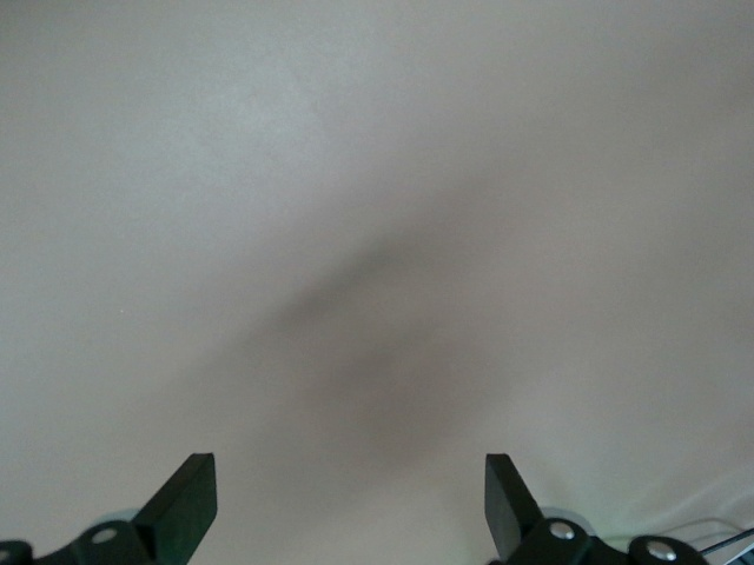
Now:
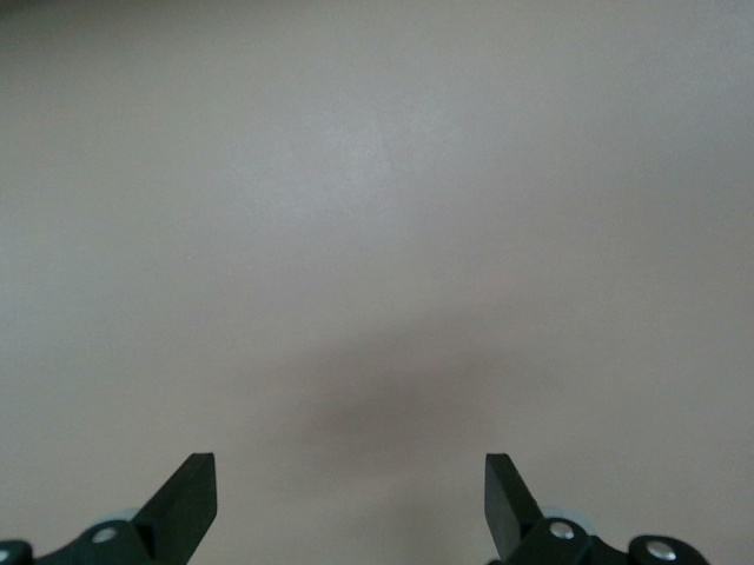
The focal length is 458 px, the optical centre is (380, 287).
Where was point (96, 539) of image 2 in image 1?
on the gripper
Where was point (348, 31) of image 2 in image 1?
out of view
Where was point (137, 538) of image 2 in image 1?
on the gripper
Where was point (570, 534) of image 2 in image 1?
on the gripper
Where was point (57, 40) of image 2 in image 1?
out of view
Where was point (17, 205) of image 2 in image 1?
out of view
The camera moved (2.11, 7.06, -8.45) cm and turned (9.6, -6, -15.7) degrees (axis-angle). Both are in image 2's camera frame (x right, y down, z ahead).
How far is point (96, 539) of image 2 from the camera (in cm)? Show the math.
In image 1: it moves with the camera, so can't triangulate
Estimated depth ≈ 10.3 cm
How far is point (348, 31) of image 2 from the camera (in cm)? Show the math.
In image 1: out of view, so can't triangulate
Estimated depth ≈ 52.6 cm
